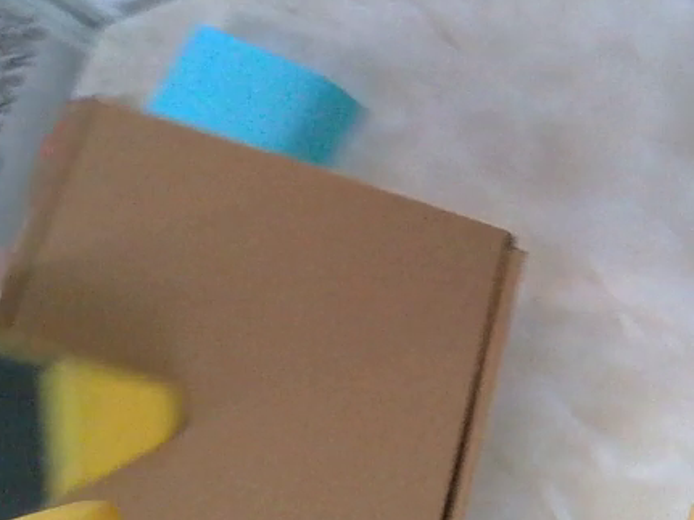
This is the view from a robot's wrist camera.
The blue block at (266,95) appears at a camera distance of 40.4 centimeters.
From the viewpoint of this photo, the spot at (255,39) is 50.4 centimeters away.
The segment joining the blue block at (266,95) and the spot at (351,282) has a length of 22.9 centimeters.
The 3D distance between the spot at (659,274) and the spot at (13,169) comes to 71.7 centimeters.
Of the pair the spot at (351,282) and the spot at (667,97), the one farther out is the spot at (667,97).
